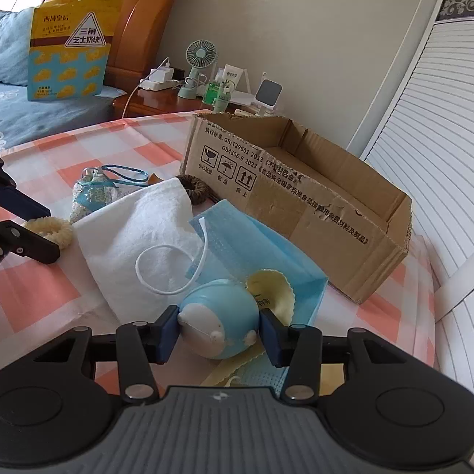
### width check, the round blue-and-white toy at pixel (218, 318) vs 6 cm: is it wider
No

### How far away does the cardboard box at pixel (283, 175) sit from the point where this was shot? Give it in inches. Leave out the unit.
9.2

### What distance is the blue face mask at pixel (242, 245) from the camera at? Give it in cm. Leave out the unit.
15.7

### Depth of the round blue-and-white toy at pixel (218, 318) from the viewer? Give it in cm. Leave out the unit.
12.0

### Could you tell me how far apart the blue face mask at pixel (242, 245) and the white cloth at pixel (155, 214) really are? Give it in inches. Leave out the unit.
3.0

